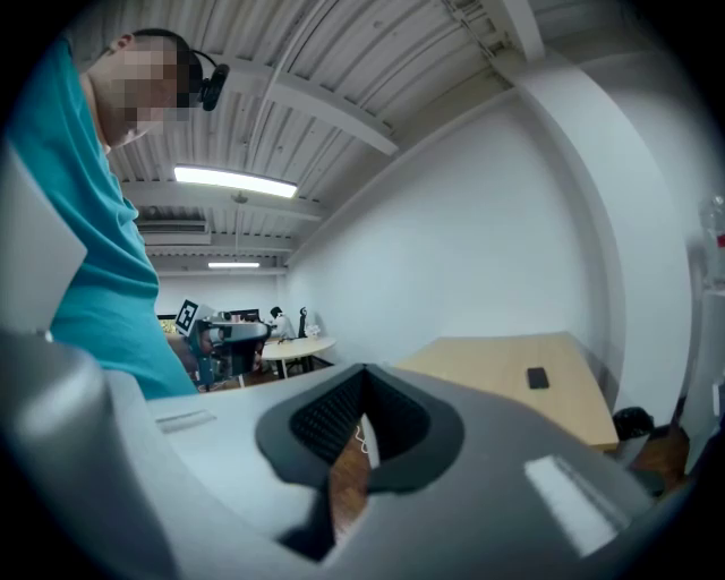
[request] Does the spot at pixel (426, 263) appear closer to the camera than the spot at pixel (256, 349) in this picture? Answer yes or no.
[reply] no
[request] Does the spot at pixel (477, 168) appear closer to the camera than the spot at pixel (472, 361) in this picture? Answer yes or no.
[reply] no
[request] Does the spot at pixel (333, 196) appear closer to the camera than the spot at pixel (368, 173) in this picture? Answer yes or no.
[reply] no
[request] Looking at this photo, what's the depth of the spot at pixel (478, 278)? Round it. Reply in plain English.
[reply] By my estimate, the spot at pixel (478, 278) is 46 inches from the camera.
[request] Next, the distance between the spot at pixel (477, 168) and the spot at pixel (478, 278). Round it. Reply in plain English.
[reply] The actual distance between the spot at pixel (477, 168) and the spot at pixel (478, 278) is close to 35 inches.
[request] Measure the straight-line distance from the spot at pixel (426, 263) to the spot at pixel (256, 349). Round it. Reply in plain English.
[reply] The segment joining the spot at pixel (426, 263) and the spot at pixel (256, 349) has a length of 60 inches.
